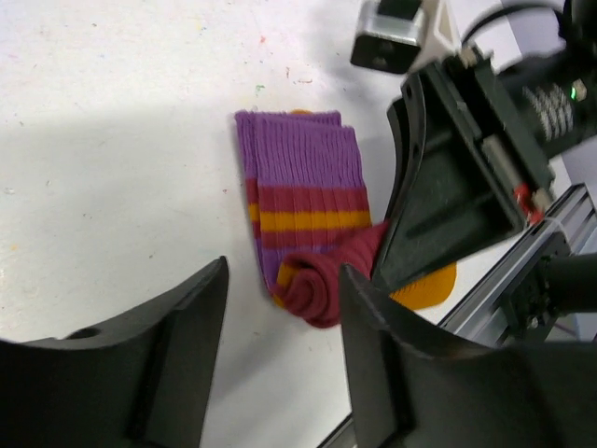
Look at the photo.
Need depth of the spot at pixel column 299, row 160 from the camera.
22.2cm
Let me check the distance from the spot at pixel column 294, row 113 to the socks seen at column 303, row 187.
5.7cm
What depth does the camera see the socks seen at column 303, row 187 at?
21.7cm
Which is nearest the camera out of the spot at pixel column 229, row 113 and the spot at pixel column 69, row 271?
the spot at pixel column 69, row 271
